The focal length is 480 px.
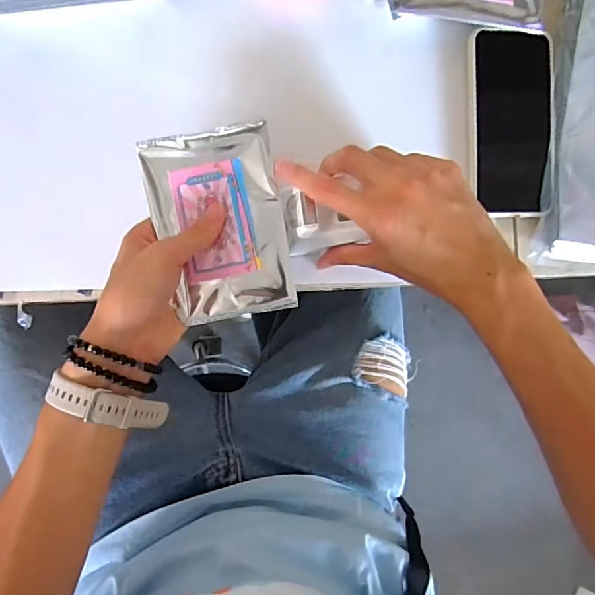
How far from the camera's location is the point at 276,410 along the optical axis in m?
0.476

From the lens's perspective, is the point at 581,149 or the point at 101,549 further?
the point at 581,149

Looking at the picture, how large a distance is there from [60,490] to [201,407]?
18.6cm

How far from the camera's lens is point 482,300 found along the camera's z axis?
337 mm

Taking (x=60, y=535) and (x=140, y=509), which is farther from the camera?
(x=140, y=509)

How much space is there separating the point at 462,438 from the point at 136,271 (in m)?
1.186

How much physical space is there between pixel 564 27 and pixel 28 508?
1.944 feet

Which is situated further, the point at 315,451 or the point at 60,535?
the point at 315,451

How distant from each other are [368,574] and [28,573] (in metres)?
0.266

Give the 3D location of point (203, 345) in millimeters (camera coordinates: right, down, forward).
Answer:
(-219, 114, 1077)

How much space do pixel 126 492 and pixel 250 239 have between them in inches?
10.13

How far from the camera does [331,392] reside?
1.621 feet

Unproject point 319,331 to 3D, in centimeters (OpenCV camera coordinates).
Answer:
(2.4, 4.1, 53.3)

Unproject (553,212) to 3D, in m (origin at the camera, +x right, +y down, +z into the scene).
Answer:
(0.230, -0.073, 0.452)

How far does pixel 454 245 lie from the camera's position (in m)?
0.340

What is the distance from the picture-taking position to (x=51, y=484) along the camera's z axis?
0.962 feet

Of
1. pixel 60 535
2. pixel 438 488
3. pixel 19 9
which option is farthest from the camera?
pixel 438 488

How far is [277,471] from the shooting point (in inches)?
17.76

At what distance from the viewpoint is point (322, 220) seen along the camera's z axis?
0.381 m

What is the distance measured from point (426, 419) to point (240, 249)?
44.35 inches

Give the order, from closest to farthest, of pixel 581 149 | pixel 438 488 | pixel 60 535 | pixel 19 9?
pixel 60 535 < pixel 19 9 < pixel 581 149 < pixel 438 488

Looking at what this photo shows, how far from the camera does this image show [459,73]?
17.86 inches

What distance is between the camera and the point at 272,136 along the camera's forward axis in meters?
0.404
